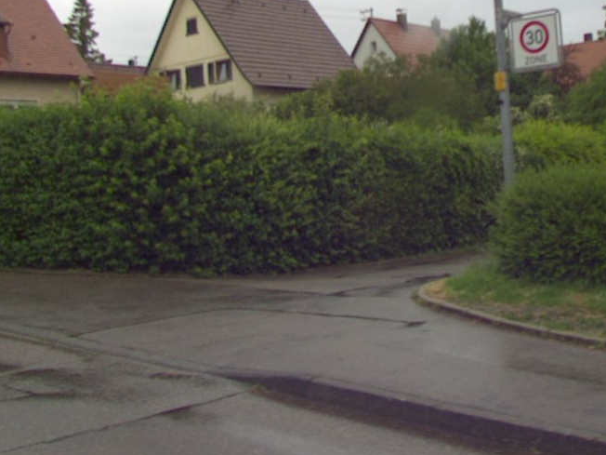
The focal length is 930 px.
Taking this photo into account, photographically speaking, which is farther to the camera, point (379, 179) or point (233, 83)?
point (233, 83)

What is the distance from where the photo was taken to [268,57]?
46.2m

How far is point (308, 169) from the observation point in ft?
48.7

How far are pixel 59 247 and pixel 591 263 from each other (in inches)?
293

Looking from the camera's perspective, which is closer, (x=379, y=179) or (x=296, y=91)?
(x=379, y=179)

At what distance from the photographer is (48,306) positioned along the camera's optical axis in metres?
13.0

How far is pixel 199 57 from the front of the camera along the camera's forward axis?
46260 mm

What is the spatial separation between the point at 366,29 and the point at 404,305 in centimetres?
4235

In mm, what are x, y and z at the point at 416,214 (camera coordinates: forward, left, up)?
(17047, -2113, 240)

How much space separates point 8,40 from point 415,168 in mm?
23879

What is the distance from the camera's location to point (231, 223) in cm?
1387

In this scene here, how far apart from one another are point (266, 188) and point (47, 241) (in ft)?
10.7

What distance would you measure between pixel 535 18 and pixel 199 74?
37057 millimetres

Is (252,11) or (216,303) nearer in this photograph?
(216,303)

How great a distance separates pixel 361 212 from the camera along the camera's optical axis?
15771 millimetres

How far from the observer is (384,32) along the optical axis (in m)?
57.2

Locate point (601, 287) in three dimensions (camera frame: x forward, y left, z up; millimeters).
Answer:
(8477, -2762, -533)

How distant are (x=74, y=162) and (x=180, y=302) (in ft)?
7.95

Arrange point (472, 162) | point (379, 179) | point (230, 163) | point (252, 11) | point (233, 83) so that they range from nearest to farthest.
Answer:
1. point (230, 163)
2. point (379, 179)
3. point (472, 162)
4. point (233, 83)
5. point (252, 11)

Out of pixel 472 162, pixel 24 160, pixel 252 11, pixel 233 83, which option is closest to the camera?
pixel 24 160

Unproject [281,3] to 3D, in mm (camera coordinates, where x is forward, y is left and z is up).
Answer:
(51242, 1170, 12183)

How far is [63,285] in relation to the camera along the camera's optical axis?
41.8ft

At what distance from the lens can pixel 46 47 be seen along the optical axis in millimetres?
36764
